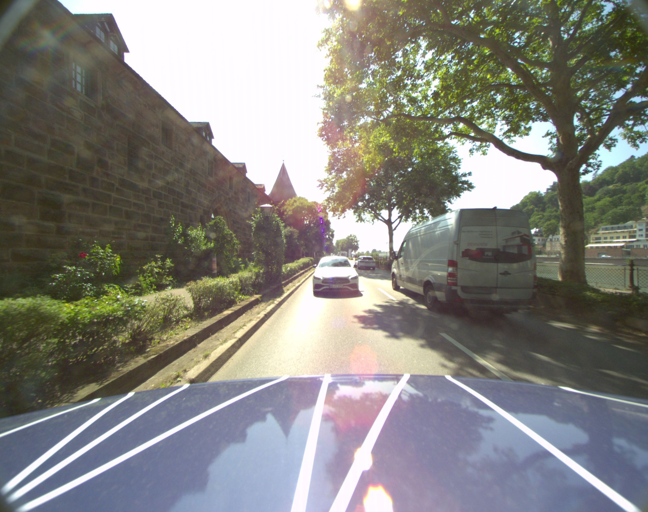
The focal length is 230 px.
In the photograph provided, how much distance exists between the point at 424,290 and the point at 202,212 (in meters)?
14.6

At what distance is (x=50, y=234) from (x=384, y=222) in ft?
99.7

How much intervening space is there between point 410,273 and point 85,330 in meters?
7.50

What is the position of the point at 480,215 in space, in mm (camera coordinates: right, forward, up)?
(2953, 4367, 755)

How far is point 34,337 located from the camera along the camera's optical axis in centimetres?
185

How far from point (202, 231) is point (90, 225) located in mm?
5092

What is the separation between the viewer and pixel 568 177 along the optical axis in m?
7.80

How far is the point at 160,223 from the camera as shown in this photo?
11732 mm

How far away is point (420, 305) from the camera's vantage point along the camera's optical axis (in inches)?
299

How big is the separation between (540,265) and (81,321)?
6831 millimetres

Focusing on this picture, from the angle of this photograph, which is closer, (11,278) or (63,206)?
(11,278)

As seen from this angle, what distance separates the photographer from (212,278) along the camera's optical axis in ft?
41.0

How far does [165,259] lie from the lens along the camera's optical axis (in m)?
10.6

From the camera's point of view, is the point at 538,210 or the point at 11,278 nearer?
the point at 538,210

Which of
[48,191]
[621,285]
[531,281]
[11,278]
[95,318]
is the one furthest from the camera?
[621,285]

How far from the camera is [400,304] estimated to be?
7641 millimetres

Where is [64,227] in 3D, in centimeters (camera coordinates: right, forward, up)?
(-820, 758, 90)

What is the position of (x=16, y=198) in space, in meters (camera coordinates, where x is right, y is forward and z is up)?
(-8.22, 6.42, 1.53)

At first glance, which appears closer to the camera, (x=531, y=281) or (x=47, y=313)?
(x=531, y=281)

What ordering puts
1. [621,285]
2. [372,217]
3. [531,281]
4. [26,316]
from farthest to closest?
1. [372,217]
2. [621,285]
3. [26,316]
4. [531,281]

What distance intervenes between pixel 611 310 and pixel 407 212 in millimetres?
24727

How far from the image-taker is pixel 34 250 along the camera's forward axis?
6.82 m

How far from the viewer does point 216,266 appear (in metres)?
13.1
